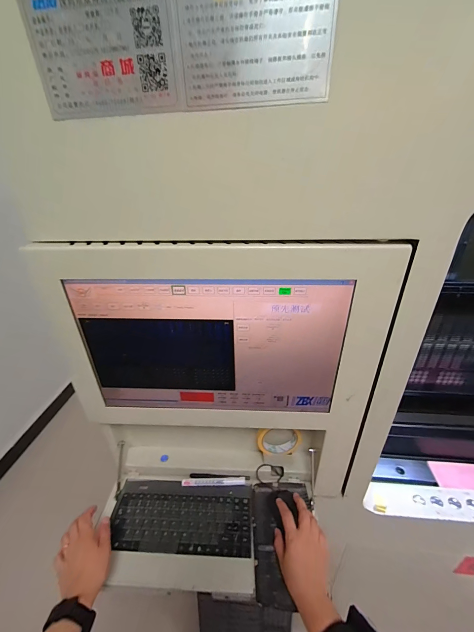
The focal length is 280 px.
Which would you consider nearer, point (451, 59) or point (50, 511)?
point (451, 59)

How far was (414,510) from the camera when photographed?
634 mm

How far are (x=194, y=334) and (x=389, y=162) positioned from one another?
577 millimetres

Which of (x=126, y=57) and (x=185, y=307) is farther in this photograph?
(x=185, y=307)

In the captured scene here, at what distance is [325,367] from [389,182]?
0.468 m

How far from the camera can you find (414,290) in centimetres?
37.0

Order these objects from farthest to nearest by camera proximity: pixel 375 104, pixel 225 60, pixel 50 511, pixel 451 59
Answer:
pixel 50 511
pixel 375 104
pixel 451 59
pixel 225 60

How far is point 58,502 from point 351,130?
7.014 ft

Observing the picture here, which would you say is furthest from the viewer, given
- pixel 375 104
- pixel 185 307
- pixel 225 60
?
pixel 375 104

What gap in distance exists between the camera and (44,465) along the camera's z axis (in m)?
1.532

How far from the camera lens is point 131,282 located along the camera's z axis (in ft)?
1.286

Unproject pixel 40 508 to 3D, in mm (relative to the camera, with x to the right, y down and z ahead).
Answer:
(-1056, 1037, 1497)

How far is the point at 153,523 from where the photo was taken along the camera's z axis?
553 mm

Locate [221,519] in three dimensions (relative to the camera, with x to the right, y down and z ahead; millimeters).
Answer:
(-31, 409, 559)

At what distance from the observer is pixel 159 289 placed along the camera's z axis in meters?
0.392

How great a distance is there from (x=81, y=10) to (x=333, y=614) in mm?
783

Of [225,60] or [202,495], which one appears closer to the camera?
[225,60]

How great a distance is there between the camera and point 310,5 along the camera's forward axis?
24.8 centimetres

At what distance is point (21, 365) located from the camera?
129.5 centimetres

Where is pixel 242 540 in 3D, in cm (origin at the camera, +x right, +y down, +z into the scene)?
(1.1, 42.7, 52.9)

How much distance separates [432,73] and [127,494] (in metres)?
1.052

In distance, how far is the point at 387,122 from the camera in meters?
0.600

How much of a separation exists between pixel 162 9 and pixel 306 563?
737 millimetres
